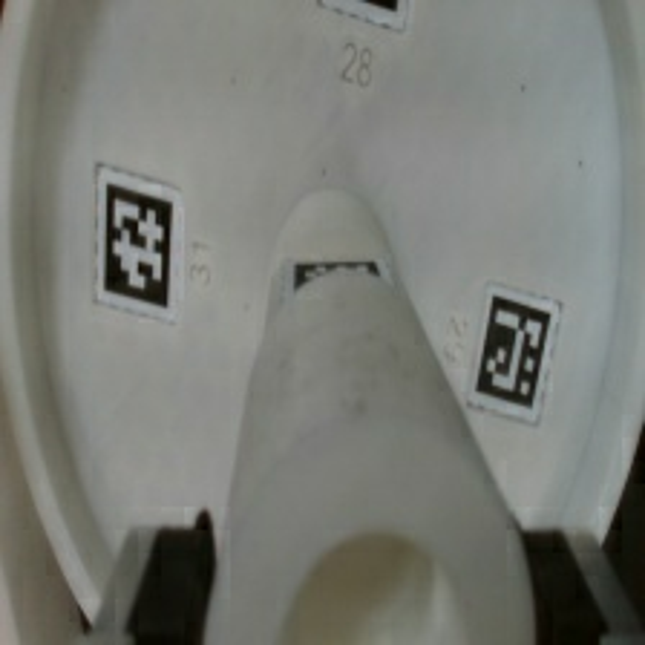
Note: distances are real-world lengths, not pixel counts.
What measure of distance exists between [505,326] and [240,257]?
3.49 inches

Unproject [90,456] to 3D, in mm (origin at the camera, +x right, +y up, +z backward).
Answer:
(-81, -27, -157)

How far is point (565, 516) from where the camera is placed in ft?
0.53

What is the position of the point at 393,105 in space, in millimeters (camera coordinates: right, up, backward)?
(20, 36, -139)

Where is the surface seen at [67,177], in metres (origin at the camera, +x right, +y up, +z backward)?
(-0.079, 0.024, -0.139)

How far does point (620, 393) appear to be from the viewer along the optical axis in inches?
5.84

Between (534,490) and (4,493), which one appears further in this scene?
(534,490)

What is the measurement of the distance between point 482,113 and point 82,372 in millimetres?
137

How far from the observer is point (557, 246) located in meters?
0.15

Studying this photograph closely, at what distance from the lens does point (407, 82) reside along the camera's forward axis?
5.43 inches

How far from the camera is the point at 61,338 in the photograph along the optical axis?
0.15 meters

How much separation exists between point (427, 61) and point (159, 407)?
10.7cm

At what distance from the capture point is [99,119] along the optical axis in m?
0.14

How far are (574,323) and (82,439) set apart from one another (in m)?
0.17

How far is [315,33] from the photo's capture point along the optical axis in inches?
5.30

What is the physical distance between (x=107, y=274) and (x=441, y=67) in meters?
0.11

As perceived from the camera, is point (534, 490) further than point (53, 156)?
Yes

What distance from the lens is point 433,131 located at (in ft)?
0.46

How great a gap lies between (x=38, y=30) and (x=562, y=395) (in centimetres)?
17.4

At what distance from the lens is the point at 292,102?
13.8 centimetres
